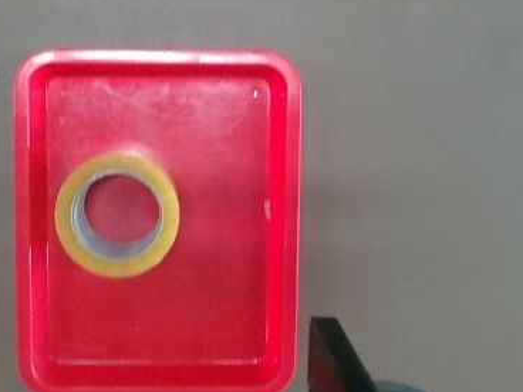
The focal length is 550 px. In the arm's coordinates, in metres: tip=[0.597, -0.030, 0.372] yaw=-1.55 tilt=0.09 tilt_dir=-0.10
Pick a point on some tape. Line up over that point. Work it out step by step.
Tape: at (103, 256)
Going straight down, the gripper lands at: (170, 188)
Gap right in the picture ≈ -0.062 m
Gap up in the picture ≈ -0.062 m
Picture right, in the arm's axes = (cos(yaw), sin(yaw)) = (cos(-1.55), sin(-1.55)) = (0.021, -1.000)
Picture up, in the arm's axes = (-sin(yaw), cos(yaw)) = (1.000, 0.021)
Move = gap right × picture right + gap up × picture up = -0.062 × (0.021, -1.000) + (-0.062) × (1.000, 0.021) = (-0.063, 0.061) m
Target = tip + move = (0.597, -0.030) + (-0.063, 0.061) = (0.534, 0.031) m
Distance to move = √((-0.063)² + 0.061²) = 0.088 m
Lined up before the move (within 0.02 m)? 0.088 ≥ 0.02, so no
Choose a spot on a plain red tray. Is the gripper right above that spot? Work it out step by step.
Plain red tray: at (201, 327)
Going straight down, the gripper lands at: (170, 188)
Gap right in the picture ≈ 0.027 m
Gap up in the picture ≈ -0.149 m
Picture right, in the arm's axes = (cos(yaw), sin(yaw)) = (cos(-1.55), sin(-1.55)) = (0.021, -1.000)
Picture up, in the arm's axes = (-sin(yaw), cos(yaw)) = (1.000, 0.021)
Move = gap right × picture right + gap up × picture up = 0.027 × (0.021, -1.000) + (-0.149) × (1.000, 0.021) = (-0.148, -0.030) m
Target = tip + move = (0.597, -0.030) + (-0.148, -0.030) = (0.449, -0.060) m
Distance to move = √((-0.148)² + (-0.030)²) = 0.151 m
Lined up (within 0.02 m)? 0.151 ≥ 0.02, so no
